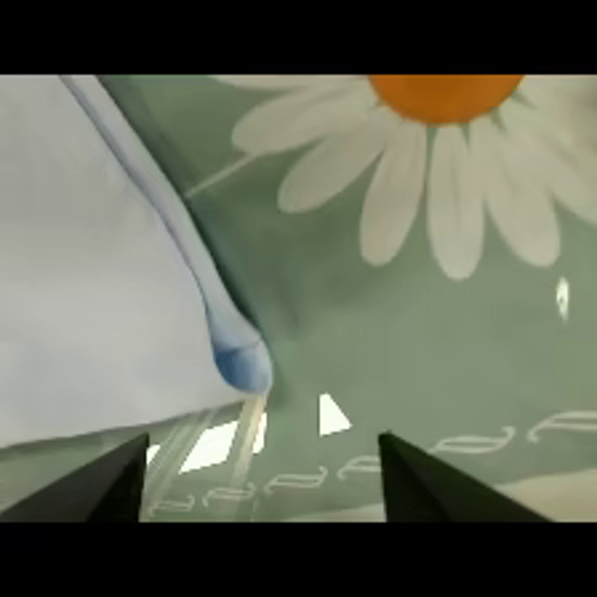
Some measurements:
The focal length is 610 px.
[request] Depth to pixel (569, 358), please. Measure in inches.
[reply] approx. 7.3 inches
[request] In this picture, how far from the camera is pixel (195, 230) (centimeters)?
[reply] approx. 20.4 centimeters
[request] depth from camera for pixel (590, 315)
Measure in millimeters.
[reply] approx. 176 millimeters
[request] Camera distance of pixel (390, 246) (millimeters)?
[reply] approx. 184 millimeters
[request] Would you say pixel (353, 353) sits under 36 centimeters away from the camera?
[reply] yes
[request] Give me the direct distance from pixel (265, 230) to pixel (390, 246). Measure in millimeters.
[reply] approx. 40 millimeters
